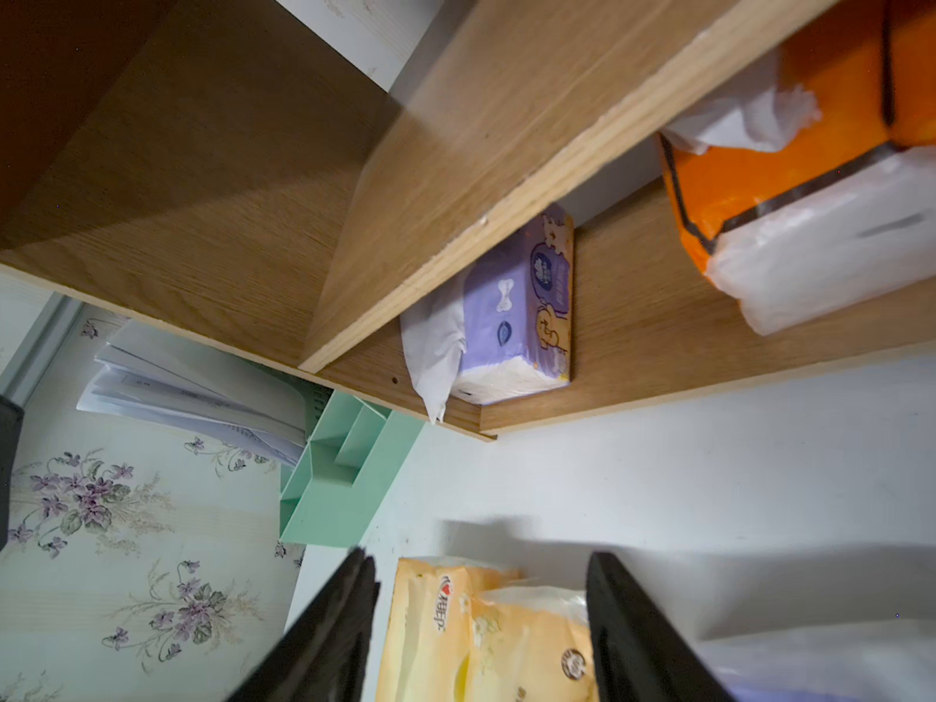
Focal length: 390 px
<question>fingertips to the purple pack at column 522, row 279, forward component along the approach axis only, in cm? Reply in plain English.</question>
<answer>Projected onto the approach axis, the distance from the fingertips to the purple pack at column 522, row 279 comes to 17.3 centimeters.</answer>
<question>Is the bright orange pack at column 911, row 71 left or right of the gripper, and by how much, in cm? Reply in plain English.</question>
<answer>Measured sideways from the fingers, the position of the bright orange pack at column 911, row 71 is 12.7 centimeters right.</answer>
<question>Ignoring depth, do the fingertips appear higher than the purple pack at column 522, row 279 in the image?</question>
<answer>No.</answer>
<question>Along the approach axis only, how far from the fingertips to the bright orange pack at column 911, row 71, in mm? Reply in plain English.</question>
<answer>The fingertips would draw even with the bright orange pack at column 911, row 71 after a forward move of 74 millimeters.</answer>
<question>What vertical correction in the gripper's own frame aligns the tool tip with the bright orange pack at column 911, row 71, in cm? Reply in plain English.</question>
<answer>In the tool frame, the vertical correction needed to align with the bright orange pack at column 911, row 71 is 10.4 centimeters up.</answer>
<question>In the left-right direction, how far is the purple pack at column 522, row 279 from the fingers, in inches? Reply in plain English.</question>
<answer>The side offset from the fingertips to the purple pack at column 522, row 279 works out to 1.2 inches right.</answer>
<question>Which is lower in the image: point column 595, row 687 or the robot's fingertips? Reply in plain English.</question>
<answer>Point column 595, row 687 is lower in the image.</answer>
